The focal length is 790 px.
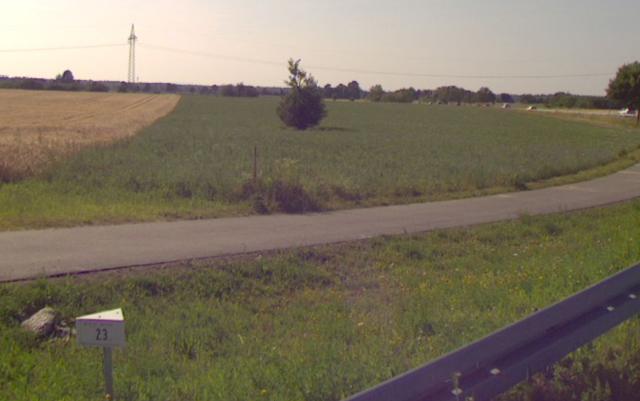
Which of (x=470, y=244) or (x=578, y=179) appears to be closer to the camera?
(x=470, y=244)

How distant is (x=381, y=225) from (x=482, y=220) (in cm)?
288

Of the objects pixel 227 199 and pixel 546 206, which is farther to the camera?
pixel 546 206

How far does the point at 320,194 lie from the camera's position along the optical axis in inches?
734

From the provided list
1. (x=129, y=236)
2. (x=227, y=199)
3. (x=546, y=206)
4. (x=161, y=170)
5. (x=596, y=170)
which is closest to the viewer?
(x=129, y=236)

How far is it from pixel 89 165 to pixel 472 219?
988 centimetres

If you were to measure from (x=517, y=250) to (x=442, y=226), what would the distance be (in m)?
1.36

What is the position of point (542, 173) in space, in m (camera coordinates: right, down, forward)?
(8.52, -1.10, 32.37)

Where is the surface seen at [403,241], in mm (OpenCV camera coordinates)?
(1229, 569, 12404)

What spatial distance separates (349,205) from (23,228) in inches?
328

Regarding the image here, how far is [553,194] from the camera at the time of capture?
25.2 m

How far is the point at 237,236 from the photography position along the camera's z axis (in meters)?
12.1

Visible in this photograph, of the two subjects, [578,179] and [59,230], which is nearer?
[59,230]

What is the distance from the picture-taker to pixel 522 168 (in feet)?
101

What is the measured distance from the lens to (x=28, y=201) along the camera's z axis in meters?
14.1

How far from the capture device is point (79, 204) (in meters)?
14.0

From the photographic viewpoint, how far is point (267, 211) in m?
16.1

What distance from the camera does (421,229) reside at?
47.7 feet

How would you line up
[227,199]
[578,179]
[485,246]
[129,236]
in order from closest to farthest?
1. [129,236]
2. [485,246]
3. [227,199]
4. [578,179]

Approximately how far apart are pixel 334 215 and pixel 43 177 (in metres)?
7.29

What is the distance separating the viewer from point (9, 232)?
11.0m

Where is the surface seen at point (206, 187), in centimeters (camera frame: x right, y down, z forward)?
(-251, -26, 1748)

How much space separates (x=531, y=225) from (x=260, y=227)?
18.6ft
